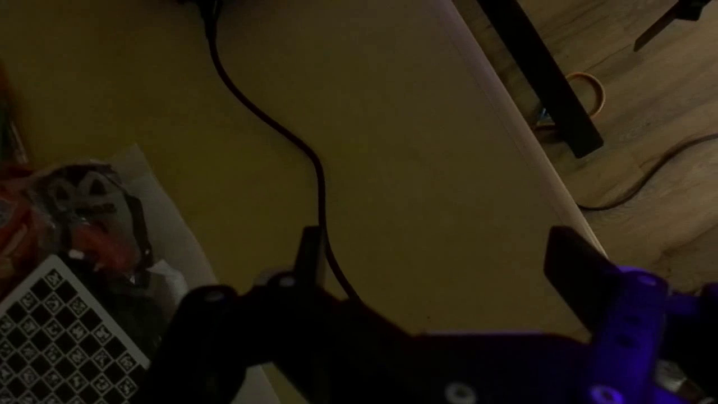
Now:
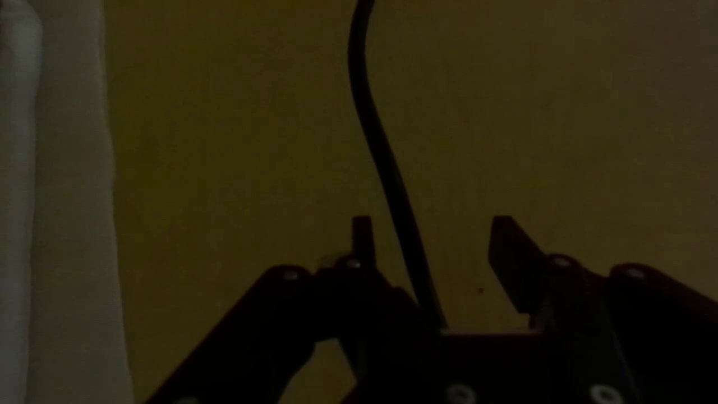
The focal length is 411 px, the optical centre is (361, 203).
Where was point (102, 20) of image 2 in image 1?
[206, 260]
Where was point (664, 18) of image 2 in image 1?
[466, 151]
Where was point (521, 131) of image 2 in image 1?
[420, 235]
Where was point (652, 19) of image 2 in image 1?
[461, 154]
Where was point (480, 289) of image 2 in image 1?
[431, 318]
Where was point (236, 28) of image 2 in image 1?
[269, 238]
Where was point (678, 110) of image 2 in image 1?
[490, 194]
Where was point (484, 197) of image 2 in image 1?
[416, 273]
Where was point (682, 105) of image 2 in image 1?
[491, 191]
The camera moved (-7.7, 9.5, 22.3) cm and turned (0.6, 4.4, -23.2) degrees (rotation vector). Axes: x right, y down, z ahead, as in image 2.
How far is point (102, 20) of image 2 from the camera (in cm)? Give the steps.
In image 1: (206, 260)
Lens distortion: small
Corrected for the turn = (206, 260) rotated by (-0.6, -4.4, 23.2) degrees = (158, 192)
Disparity in y = 192 - 20 = 172 px
Pixels from centre = 192 - 203 = -11 px
Depth = (focal length × move down - pixels from centre × move ahead) / disparity = (411 × 9.5 - (-11) × 22.3) / 172 = (3904.5 - (-245.3)) / 172 = 4149.8 / 172 = 24.1 cm
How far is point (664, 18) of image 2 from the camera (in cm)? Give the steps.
In image 1: (466, 151)
Lens distortion: small
Corrected for the turn = (466, 151) rotated by (-0.6, -4.4, 23.2) degrees = (445, 195)
Disparity in x = 445 - 664 = -219 px
Pixels from centre = 445 - 361 = 84 px
Depth = (focal length × move right - pixels from centre × move ahead) / disparity = (411 × (-7.7) - 84 × 22.3) / (-219) = (-3164.7 - 1873.2) / (-219) = -5037.9 / (-219) = 23.0 cm
